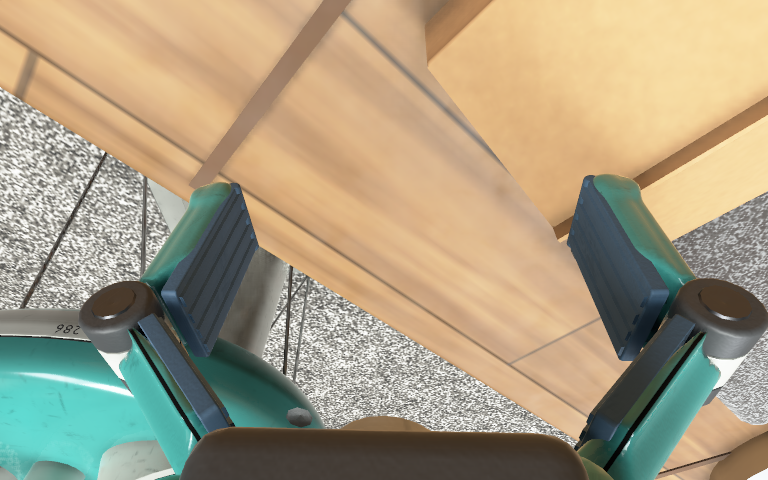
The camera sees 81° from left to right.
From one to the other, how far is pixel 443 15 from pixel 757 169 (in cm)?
15.3

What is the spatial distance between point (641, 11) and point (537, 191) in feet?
0.235

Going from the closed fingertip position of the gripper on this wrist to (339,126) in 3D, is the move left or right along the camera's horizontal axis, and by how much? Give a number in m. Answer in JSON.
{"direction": "left", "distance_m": 0.033}

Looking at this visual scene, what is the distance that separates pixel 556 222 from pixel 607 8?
8.1 centimetres

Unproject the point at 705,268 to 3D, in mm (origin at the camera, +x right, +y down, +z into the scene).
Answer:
(203, 18, 286)

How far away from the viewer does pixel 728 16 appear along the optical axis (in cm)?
14.8

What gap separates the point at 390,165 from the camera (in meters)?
0.283

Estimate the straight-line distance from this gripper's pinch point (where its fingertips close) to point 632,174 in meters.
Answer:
0.098

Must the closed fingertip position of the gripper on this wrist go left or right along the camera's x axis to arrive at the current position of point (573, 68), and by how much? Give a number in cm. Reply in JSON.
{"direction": "right", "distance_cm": 6.3}

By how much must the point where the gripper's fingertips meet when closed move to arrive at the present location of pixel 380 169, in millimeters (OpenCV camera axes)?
(-9, -36, 149)

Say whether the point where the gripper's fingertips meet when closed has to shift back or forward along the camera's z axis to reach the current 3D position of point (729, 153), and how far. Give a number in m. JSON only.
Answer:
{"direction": "forward", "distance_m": 0.041}

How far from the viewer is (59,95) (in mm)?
263

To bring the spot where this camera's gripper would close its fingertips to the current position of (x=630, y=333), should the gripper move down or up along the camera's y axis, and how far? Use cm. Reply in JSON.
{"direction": "down", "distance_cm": 2.9}

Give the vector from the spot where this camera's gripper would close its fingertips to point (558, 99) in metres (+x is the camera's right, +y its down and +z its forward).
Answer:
(0.060, -0.045, 0.038)

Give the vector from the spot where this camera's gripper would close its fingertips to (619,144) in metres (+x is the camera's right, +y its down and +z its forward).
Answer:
(0.083, -0.028, 0.037)

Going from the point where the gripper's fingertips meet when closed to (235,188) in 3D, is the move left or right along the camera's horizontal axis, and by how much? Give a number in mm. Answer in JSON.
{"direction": "left", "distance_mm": 49}

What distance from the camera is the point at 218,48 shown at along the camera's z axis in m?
0.241

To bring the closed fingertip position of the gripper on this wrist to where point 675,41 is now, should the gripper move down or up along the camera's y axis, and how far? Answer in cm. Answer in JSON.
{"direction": "up", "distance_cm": 6.0}

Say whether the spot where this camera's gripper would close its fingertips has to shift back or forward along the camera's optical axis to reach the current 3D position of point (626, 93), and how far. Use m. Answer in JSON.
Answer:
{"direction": "forward", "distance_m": 0.030}

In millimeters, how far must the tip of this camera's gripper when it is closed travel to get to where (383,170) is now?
154
